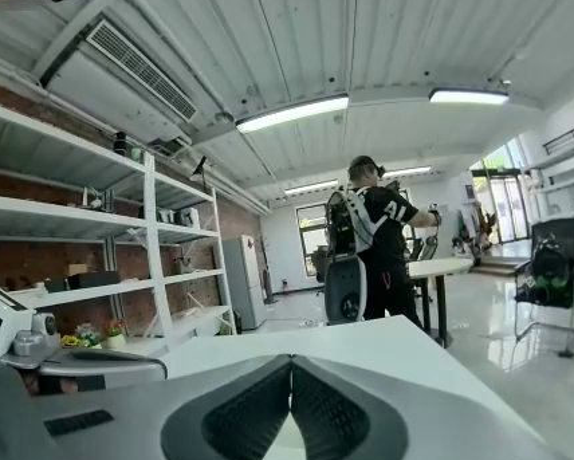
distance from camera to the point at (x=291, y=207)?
about 5.40 m
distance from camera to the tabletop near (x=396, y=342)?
about 0.41 m
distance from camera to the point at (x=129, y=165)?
about 1.23 m
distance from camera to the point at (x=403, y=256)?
about 1.13 m
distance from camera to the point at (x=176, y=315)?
about 1.82 m
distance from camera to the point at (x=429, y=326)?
about 1.70 m
